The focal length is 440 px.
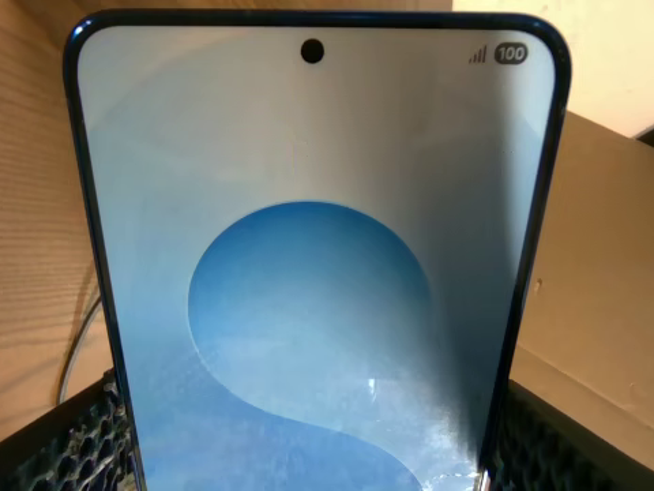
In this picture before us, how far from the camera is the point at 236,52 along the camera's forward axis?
0.064 meters

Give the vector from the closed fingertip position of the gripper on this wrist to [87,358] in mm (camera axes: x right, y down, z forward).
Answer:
(-185, 55, 246)

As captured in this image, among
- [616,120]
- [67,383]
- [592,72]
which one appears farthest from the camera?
[616,120]

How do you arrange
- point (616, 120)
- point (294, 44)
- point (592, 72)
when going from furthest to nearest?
point (616, 120) > point (592, 72) > point (294, 44)

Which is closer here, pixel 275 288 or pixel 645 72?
pixel 275 288

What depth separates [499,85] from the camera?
0.065 meters

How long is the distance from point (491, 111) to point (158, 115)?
0.164 ft

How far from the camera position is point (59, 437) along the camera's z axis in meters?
0.068

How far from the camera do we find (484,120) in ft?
0.219

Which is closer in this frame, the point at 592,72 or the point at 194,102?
the point at 194,102

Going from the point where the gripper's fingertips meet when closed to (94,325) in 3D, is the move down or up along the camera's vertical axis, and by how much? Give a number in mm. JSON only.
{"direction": "down", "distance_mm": 26}

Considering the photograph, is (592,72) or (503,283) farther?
(592,72)

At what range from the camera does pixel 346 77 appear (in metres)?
0.065

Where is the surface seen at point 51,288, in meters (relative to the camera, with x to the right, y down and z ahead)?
(-0.169, 0.026, 0.263)

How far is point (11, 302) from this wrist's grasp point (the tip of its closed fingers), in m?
0.227

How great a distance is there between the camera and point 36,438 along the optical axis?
6.5 cm

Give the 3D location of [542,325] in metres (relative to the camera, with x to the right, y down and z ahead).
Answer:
(0.381, 0.141, 0.793)

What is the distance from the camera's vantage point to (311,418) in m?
0.086

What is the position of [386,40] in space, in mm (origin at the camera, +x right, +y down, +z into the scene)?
(8, -29, 63)

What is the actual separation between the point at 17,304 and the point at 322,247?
25.0 centimetres

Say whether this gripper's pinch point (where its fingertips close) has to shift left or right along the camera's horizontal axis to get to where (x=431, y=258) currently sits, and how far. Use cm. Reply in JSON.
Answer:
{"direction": "right", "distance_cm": 2.2}

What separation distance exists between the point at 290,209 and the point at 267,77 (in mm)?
20

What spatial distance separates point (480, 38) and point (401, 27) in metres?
0.011

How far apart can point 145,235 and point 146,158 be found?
1.3cm

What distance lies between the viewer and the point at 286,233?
73 mm

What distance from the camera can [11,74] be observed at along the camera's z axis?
6.91 inches
